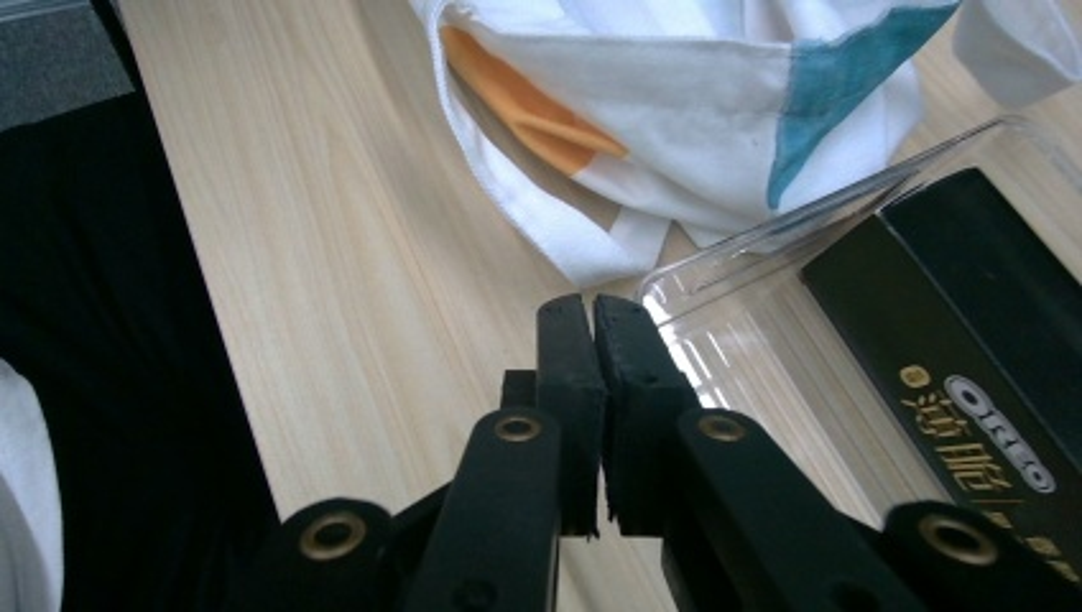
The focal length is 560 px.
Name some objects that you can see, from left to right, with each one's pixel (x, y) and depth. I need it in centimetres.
1. white cloth bag: [713, 118], 18.2 cm
2. clear plastic tray: [738, 317], 23.3 cm
3. black box: [965, 325], 17.3 cm

